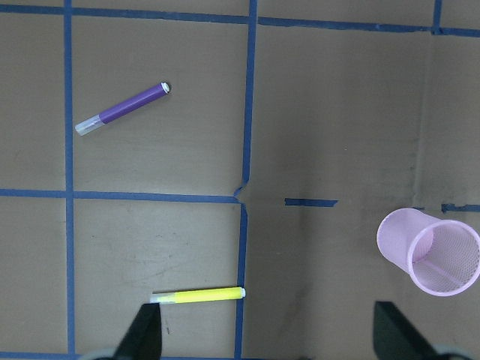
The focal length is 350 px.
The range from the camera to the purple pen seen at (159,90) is 45.3 centimetres.
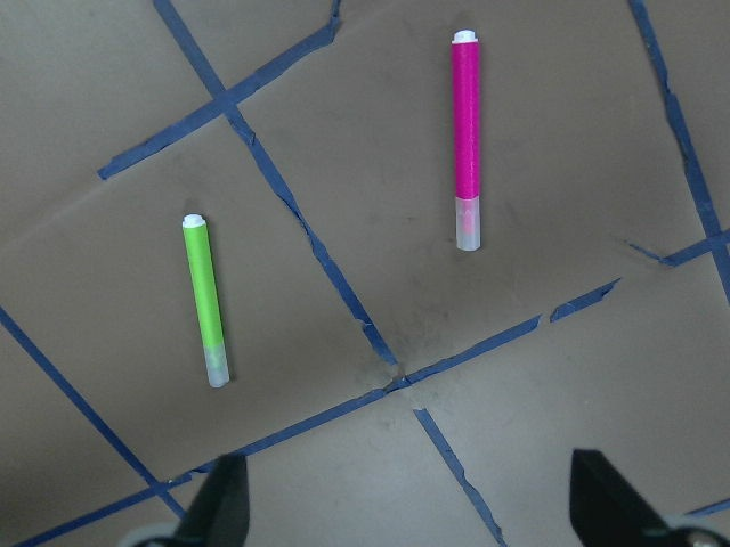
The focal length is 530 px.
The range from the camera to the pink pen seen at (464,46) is 30.4 centimetres.
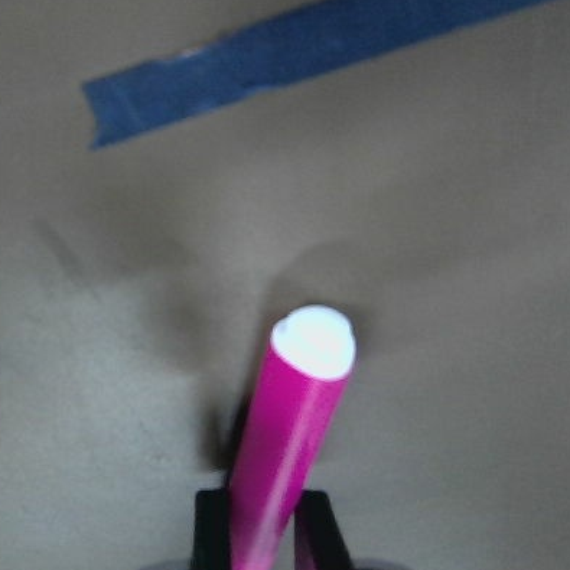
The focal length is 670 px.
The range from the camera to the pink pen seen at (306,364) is 12.0 centimetres.
